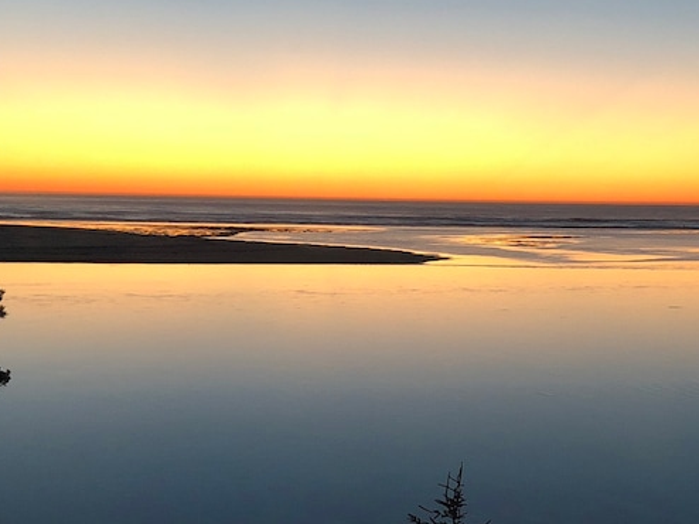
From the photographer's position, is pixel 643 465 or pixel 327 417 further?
pixel 327 417

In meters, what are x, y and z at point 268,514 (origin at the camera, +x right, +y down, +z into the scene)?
(-1.94, 6.16, 23.58)

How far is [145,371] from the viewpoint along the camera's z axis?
128 ft

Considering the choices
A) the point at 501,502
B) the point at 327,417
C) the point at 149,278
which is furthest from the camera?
the point at 149,278

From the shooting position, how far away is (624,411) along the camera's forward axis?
102 ft

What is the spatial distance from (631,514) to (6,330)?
34.5m

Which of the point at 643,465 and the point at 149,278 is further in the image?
the point at 149,278

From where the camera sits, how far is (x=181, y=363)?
134 ft

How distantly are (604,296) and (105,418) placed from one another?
36173mm

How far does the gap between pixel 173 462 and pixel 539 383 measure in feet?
47.0

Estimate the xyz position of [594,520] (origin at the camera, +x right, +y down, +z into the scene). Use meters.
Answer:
(5.90, 6.23, 22.30)

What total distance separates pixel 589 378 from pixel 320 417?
10870 millimetres

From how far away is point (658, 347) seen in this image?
41648mm

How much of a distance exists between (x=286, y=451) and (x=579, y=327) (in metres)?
23.0

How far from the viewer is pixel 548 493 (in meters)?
24.0

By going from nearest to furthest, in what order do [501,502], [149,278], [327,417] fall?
[501,502], [327,417], [149,278]

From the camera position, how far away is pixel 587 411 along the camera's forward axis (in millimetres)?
31192

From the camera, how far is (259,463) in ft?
89.5

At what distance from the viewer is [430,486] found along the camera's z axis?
24595mm

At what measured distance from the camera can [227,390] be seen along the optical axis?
35727mm

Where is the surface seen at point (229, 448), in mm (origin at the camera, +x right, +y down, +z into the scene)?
(-3433, 5471, 28667)

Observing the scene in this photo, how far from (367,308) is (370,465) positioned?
28982mm
